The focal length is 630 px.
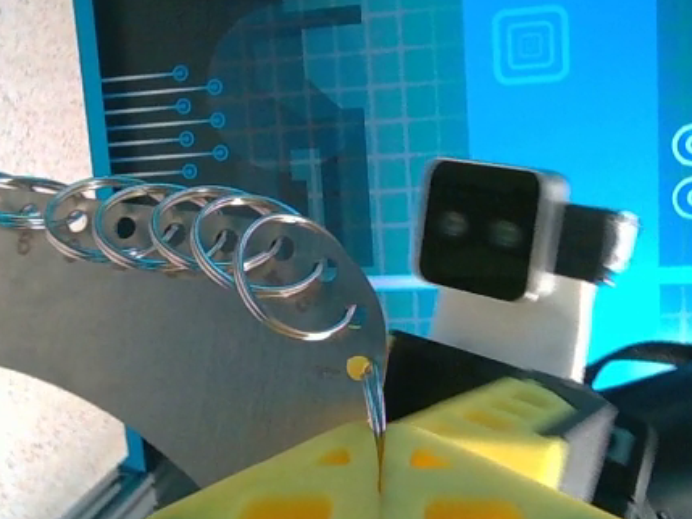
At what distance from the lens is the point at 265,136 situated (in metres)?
0.697

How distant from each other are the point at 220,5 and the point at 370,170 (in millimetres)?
245

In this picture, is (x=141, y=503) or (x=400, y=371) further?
(x=141, y=503)

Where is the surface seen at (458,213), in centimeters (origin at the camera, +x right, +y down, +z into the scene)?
(3.6, -1.5, 19.7)

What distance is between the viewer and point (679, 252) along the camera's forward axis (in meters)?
0.628

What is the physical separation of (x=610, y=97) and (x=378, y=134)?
241 millimetres

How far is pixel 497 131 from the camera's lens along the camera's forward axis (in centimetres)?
64.5

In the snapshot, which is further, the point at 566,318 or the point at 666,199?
the point at 666,199

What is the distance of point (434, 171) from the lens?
200 mm

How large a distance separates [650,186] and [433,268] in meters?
0.512

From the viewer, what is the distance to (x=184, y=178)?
2.377 feet

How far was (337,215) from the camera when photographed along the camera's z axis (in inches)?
27.42

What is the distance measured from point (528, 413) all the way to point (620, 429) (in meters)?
0.056

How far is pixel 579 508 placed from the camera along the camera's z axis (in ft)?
0.220

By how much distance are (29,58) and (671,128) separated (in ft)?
2.060

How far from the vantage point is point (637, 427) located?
0.175 metres

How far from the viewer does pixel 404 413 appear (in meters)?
0.194

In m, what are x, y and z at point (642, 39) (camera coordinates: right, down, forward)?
(0.295, -0.218, 0.598)

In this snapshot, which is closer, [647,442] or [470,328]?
[647,442]

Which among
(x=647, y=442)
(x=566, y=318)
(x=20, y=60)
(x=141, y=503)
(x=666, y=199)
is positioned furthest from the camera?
(x=141, y=503)

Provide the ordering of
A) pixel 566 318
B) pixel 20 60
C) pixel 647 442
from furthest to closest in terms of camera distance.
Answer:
pixel 20 60 → pixel 566 318 → pixel 647 442

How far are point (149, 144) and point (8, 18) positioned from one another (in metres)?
0.198

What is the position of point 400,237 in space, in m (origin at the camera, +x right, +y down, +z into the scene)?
(0.061, -0.024, 0.687)
